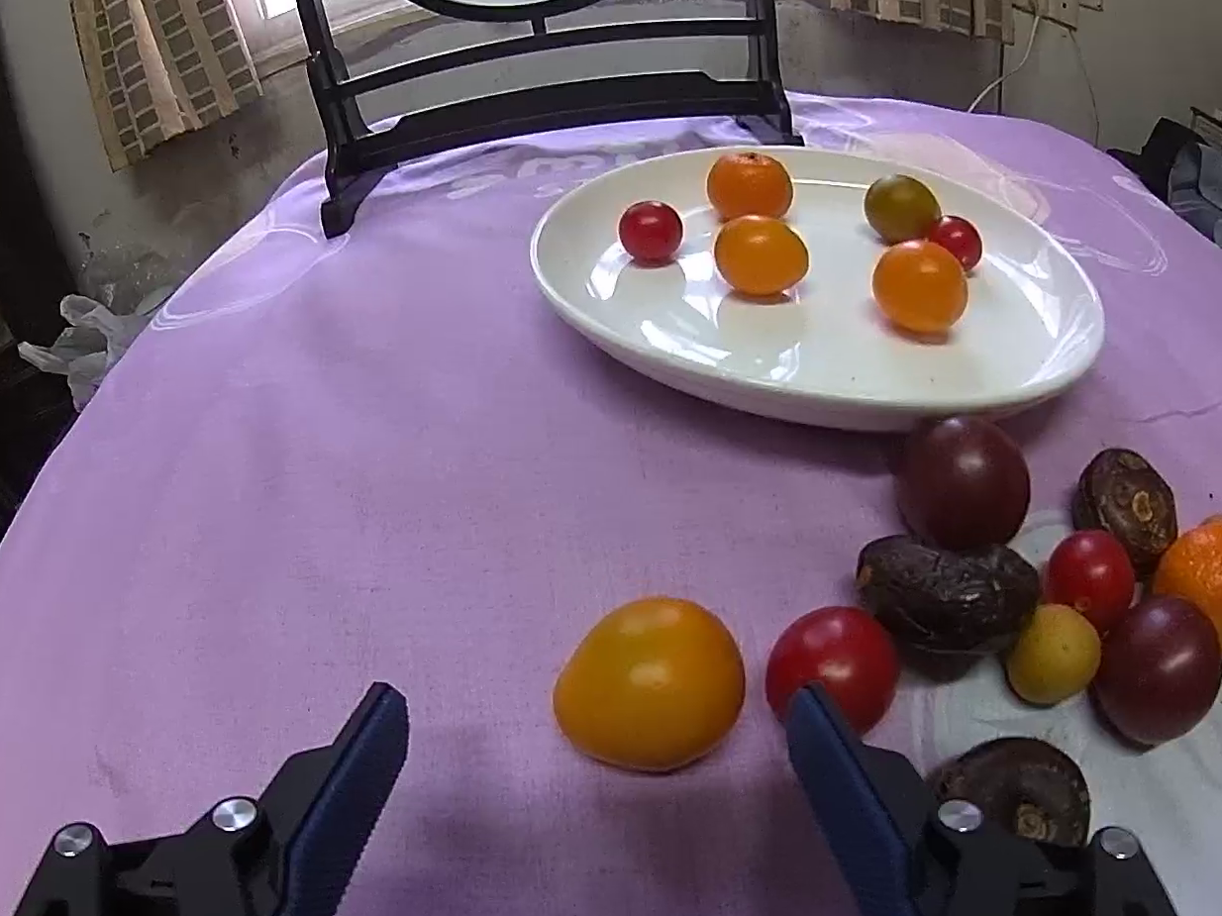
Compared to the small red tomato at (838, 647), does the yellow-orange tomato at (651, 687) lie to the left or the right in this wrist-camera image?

left

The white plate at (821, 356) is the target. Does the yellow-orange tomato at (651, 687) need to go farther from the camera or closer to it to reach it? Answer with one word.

farther

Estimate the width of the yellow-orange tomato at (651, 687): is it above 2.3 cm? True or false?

true

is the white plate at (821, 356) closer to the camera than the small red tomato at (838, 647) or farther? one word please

farther

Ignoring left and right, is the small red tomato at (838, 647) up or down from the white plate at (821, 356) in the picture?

down

